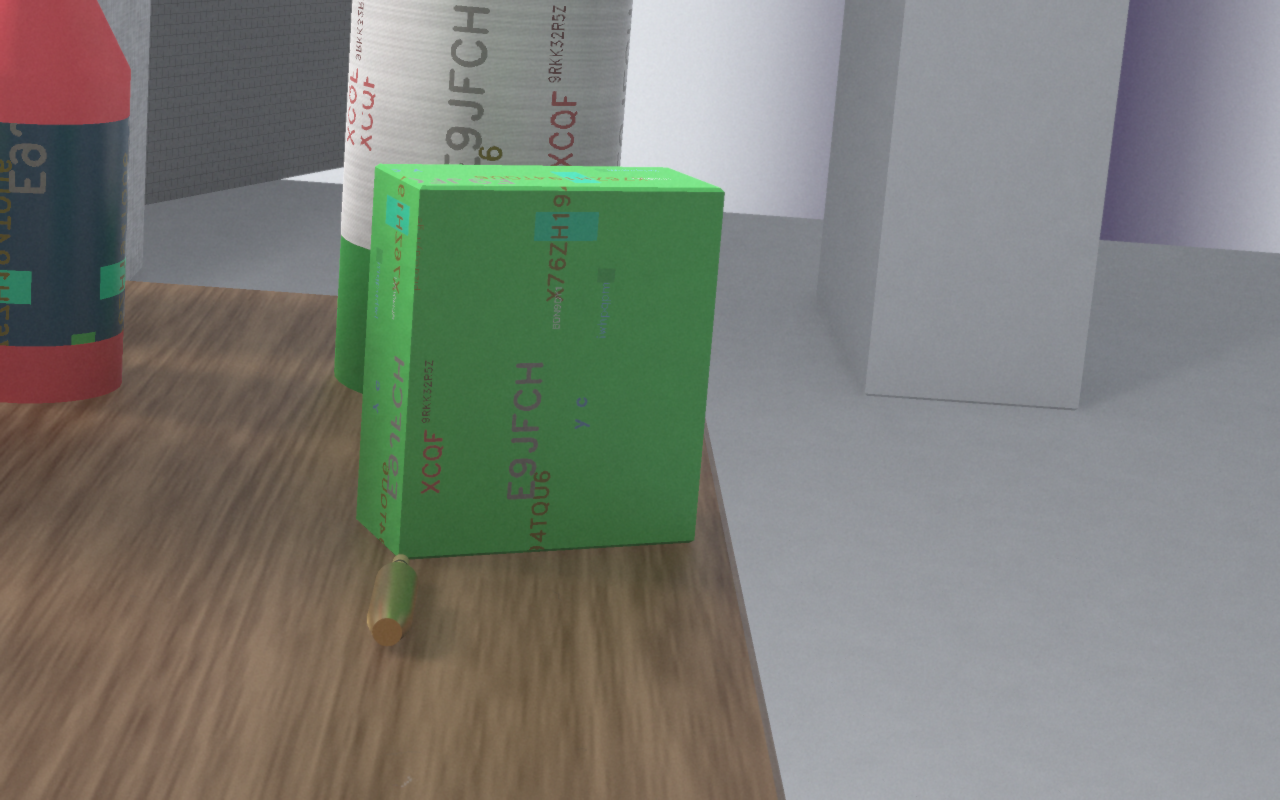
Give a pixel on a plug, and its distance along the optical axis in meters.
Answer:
(393, 601), 0.468 meters

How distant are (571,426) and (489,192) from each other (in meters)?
0.056

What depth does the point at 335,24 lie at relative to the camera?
504.5cm

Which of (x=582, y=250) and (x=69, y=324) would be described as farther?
(x=69, y=324)

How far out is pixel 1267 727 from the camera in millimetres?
2285

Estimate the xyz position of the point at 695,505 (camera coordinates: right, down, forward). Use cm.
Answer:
(1.3, 2.4, 54.8)

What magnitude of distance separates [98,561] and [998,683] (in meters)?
1.912

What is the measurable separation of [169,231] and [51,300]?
375.0cm

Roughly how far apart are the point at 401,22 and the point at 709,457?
139mm

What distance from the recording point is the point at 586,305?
524 mm

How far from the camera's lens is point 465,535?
1.724 ft

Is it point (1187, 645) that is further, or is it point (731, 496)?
point (731, 496)

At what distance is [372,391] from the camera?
1.747 ft

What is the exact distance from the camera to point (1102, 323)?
415.1cm

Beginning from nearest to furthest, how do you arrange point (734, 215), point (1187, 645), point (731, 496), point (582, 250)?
point (582, 250), point (1187, 645), point (731, 496), point (734, 215)

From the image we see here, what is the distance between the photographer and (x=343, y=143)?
16.915ft

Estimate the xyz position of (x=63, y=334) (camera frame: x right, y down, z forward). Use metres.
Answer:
(-0.148, -0.017, 0.623)

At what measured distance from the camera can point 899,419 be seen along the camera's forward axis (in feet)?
11.026
